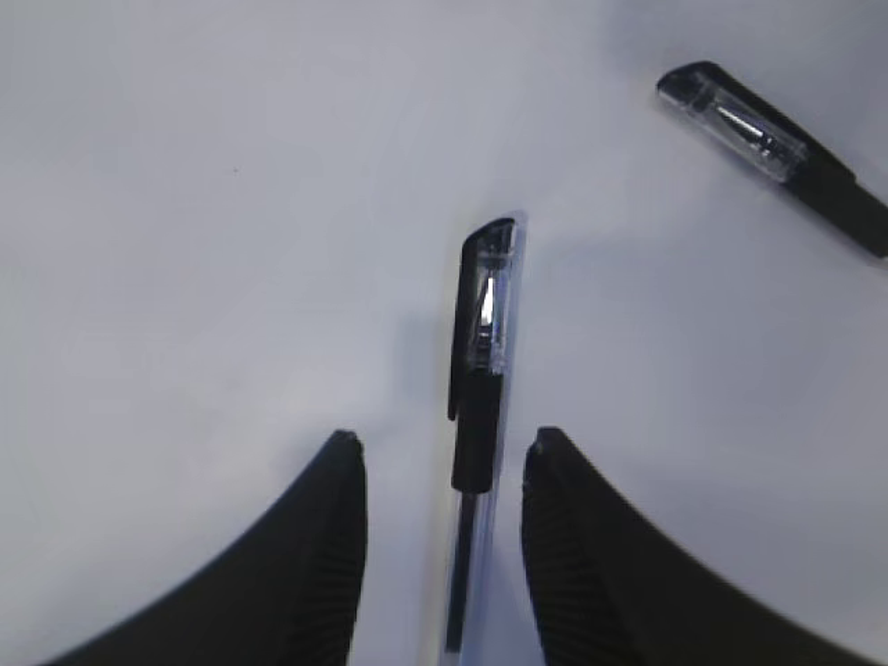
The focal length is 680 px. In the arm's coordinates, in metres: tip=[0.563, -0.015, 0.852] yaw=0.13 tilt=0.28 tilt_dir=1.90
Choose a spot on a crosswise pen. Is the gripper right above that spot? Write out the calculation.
Crosswise pen: at (480, 375)
Spot straight below the gripper: (447, 378)
Error right in the image ≈ 0.008 m
Error up in the image ≈ 0.001 m
Image right, in the arm's axes = (cos(yaw), sin(yaw)) = (cos(0.13), sin(0.13)) = (0.992, 0.130)
Image up, in the arm's axes = (-sin(yaw), cos(yaw)) = (-0.130, 0.992)
Move = error right × image right + error up × image up = 0.008 × (0.992, 0.130) + 0.001 × (-0.130, 0.992) = (0.008, 0.002) m
New position = tip + move = (0.563, -0.015) + (0.008, 0.002) = (0.571, -0.013) m
Length of the move = √(0.008² + 0.002²) = 0.008 m
Lined up (within 0.02 m)? 0.008 < 0.02, so yes
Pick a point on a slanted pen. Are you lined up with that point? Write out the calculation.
Slanted pen: at (777, 140)
Spot straight below the gripper: (447, 378)
Error right in the image ≈ 0.078 m
Error up in the image ≈ 0.057 m
Image right, in the arm's axes = (cos(yaw), sin(yaw)) = (cos(0.13), sin(0.13)) = (0.992, 0.130)
Image up, in the arm's axes = (-sin(yaw), cos(yaw)) = (-0.130, 0.992)
Move = error right × image right + error up × image up = 0.078 × (0.992, 0.130) + 0.057 × (-0.130, 0.992) = (0.070, 0.067) m
New position = tip + move = (0.563, -0.015) + (0.070, 0.067) = (0.633, 0.052) m
Length of the move = √(0.070² + 0.067²) = 0.097 m
Lined up (within 0.02 m)? 0.097 ≥ 0.02, so no
